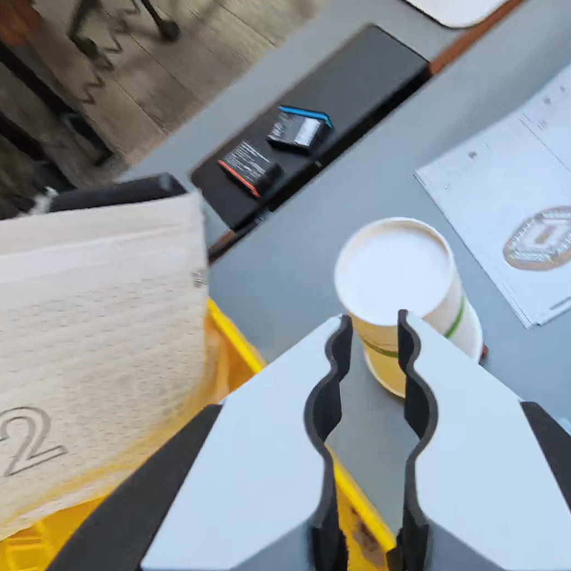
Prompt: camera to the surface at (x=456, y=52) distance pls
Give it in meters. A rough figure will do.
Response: 0.46

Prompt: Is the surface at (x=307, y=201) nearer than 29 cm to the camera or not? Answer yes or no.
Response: No

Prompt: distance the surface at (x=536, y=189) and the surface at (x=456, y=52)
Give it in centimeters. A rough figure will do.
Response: 19

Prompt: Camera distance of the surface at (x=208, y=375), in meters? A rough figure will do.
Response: 0.32

